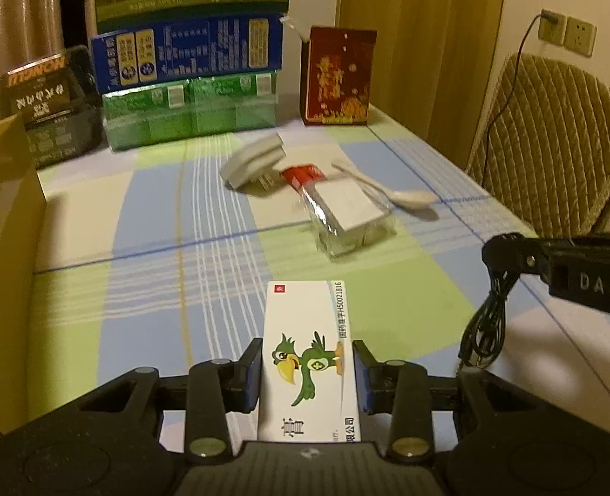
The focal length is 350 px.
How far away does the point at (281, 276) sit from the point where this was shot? 28.9 cm
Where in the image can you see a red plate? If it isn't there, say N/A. N/A
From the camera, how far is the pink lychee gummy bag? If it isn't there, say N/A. N/A
